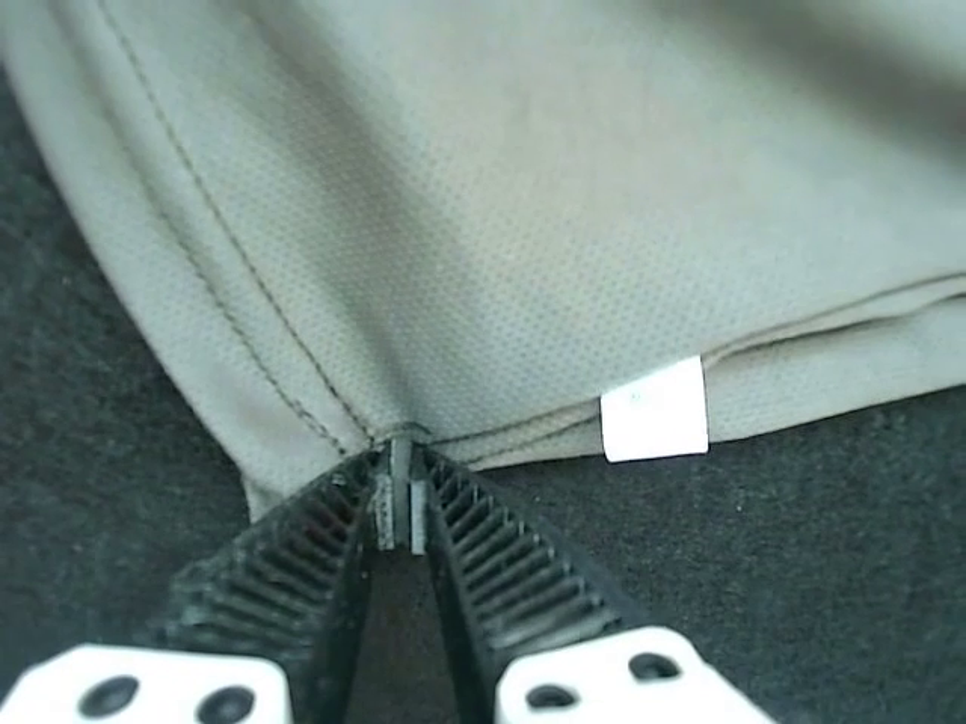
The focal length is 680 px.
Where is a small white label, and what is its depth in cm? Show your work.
Location: (654, 409)
Edge pixels: (601, 415), (706, 404)
Size in the image = sqrt((706 - 601)^2 + (415 - 404)^2) = 106 px
Real size: about 2.5 cm
Distance = focal length * real size / size in the image = 680 * 2.5 / 106 = 16.0 cm
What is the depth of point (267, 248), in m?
0.14
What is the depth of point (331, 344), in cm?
14.7
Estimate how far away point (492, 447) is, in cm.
15.2
